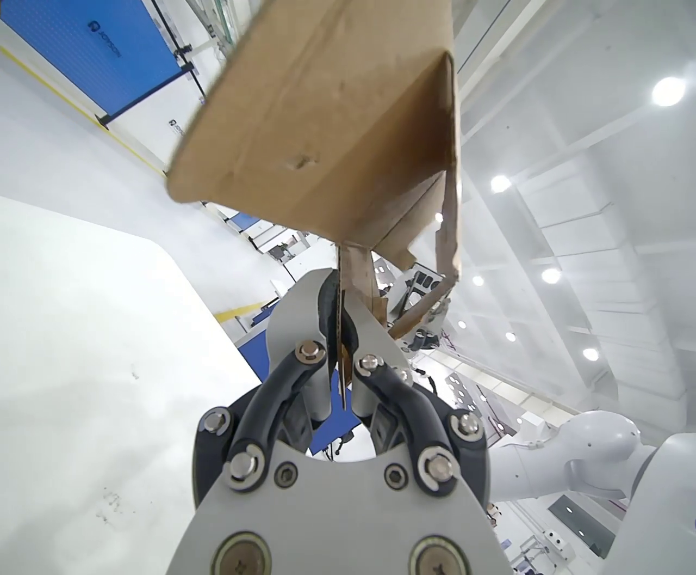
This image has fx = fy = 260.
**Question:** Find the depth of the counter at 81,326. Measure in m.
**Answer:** 0.25 metres.

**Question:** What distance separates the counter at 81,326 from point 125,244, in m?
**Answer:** 0.22 metres.

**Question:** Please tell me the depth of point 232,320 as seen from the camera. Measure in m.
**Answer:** 2.94 metres.

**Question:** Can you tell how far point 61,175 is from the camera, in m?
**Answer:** 1.53 metres.

